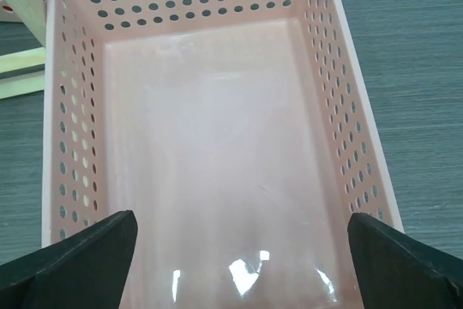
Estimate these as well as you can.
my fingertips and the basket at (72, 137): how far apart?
18.0 cm
